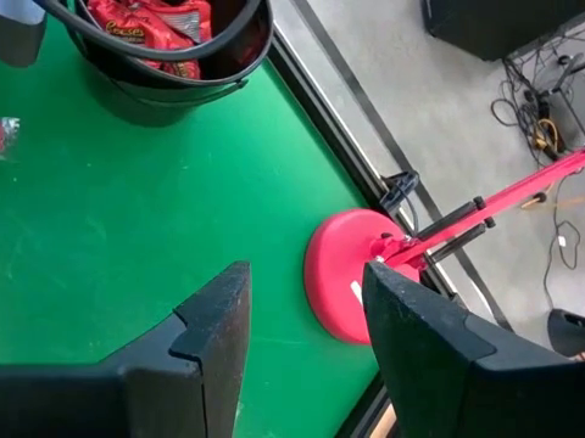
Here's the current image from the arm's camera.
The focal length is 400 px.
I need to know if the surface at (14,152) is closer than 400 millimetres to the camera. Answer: Yes
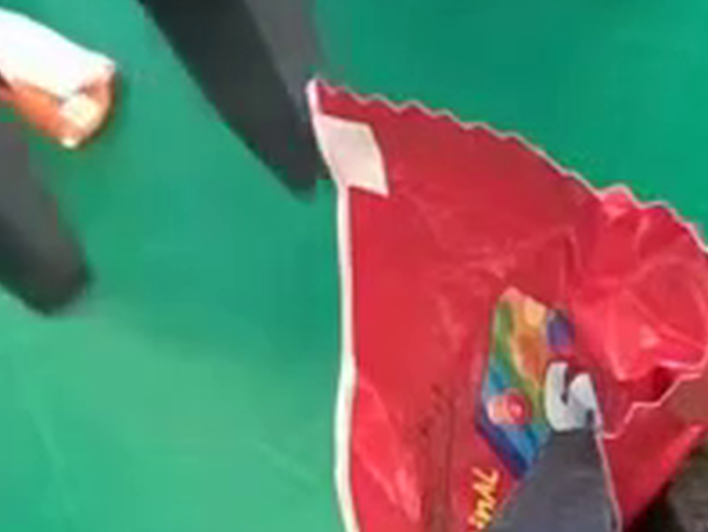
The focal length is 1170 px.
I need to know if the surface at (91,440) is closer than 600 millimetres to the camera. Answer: Yes
